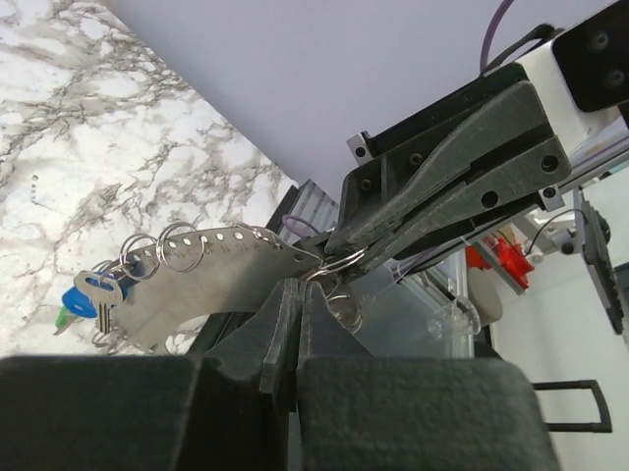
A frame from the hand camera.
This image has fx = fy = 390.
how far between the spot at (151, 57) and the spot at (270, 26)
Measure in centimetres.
The real-world distance between the spot at (151, 57) and the spot at (270, 26) is approximately 23.1 cm.
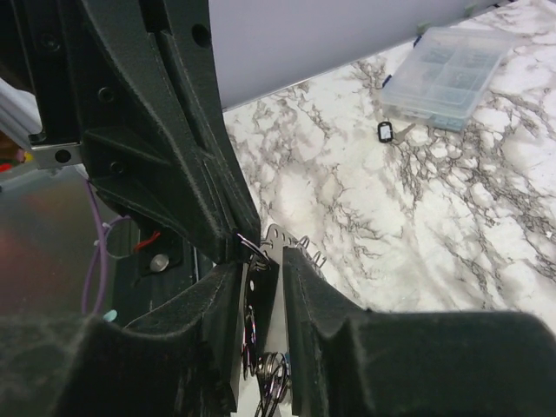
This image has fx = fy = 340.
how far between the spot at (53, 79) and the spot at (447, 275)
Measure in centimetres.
The real-world distance between the spot at (53, 79) and the spot at (447, 275) is approximately 39.5 cm.
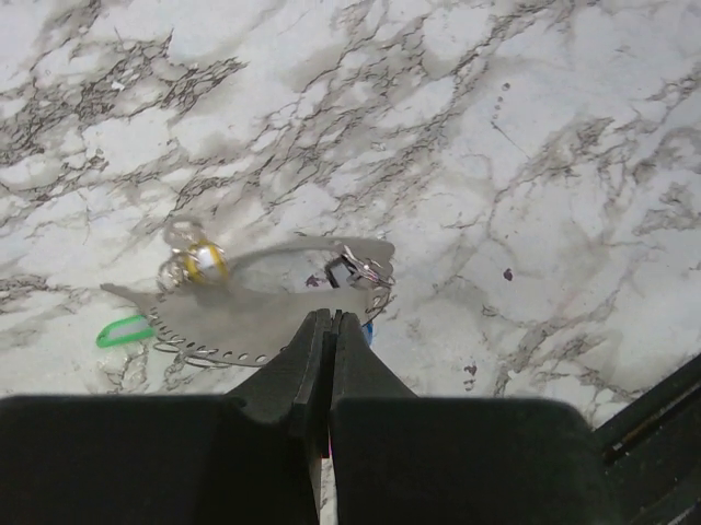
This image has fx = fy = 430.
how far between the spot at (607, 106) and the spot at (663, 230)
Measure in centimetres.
The real-world distance between the spot at (607, 106) and the spot at (663, 230) is approximately 11.6 cm.
